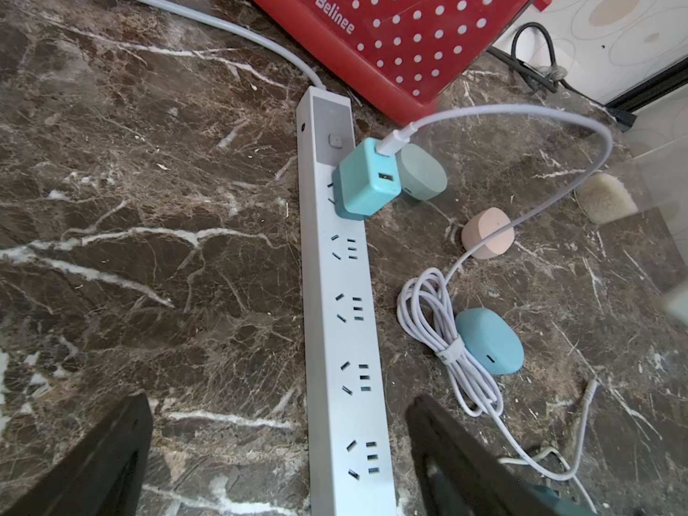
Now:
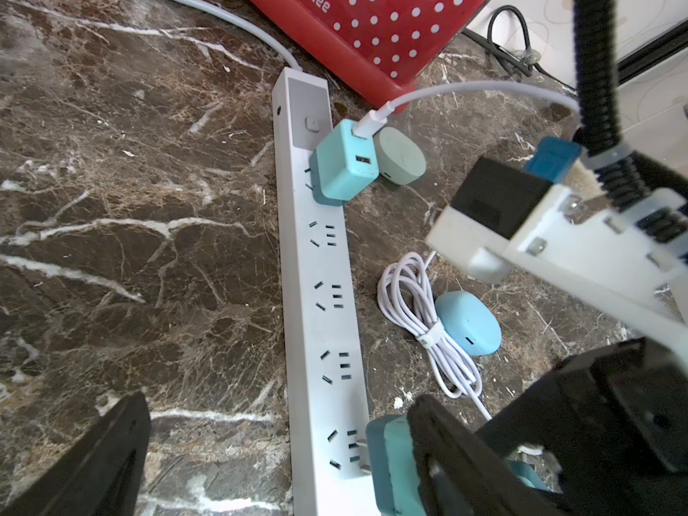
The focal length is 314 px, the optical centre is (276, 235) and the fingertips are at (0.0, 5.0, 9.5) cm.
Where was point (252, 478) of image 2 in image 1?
[271, 483]
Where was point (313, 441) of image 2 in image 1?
[332, 449]
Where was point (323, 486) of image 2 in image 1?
[341, 495]
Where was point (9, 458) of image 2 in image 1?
[49, 447]
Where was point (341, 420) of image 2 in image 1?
[360, 431]
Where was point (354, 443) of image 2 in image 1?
[373, 455]
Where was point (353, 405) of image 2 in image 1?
[372, 417]
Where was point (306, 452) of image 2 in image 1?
[325, 460]
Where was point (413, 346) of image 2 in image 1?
[432, 361]
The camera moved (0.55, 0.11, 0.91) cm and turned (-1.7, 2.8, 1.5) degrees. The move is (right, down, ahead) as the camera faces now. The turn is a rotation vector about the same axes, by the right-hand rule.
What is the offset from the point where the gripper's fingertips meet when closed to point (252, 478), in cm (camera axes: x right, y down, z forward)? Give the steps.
Match in image 1: (271, 483)
Lens distortion: small
With the camera's turn undone = (271, 483) rotated by (1.7, -2.8, -1.5) degrees = (262, 469)
Disparity in x = 262 − 252 = 10 px
Pixels from centre = 262 − 276 = -14 px
Depth = (focal length × move right − pixels from centre × move ahead) ÷ disparity = (314 × 0.55 − (-14) × 0.91) ÷ 10 = (172.7 − (-12.74)) ÷ 10 = 185.44 ÷ 10 = 18.5 cm
Right of the camera ≈ -1.4 cm
Down from the camera ≈ 13.4 cm
Offset = (right, down, depth) − fingertips = (-1.4, 13.4, 18.5) − (0.0, 5.0, 9.5) = (-1.4, 8.4, 9.0) cm
Between the fingers? no
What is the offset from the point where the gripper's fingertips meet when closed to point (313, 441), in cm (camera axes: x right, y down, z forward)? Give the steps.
Match in image 1: (332, 449)
Lens distortion: small
With the camera's turn undone = (332, 449) rotated by (1.7, -2.8, -1.5) degrees = (321, 433)
Disparity in x = 321 − 313 = 8 px, too small to triangulate
Depth ≈ 18.0 cm
Right of the camera ≈ 2.1 cm
Down from the camera ≈ 11.1 cm
Offset = (right, down, depth) − fingertips = (2.1, 11.1, 18.0) − (0.0, 5.0, 9.5) = (2.1, 6.1, 8.5) cm
Between the fingers? no
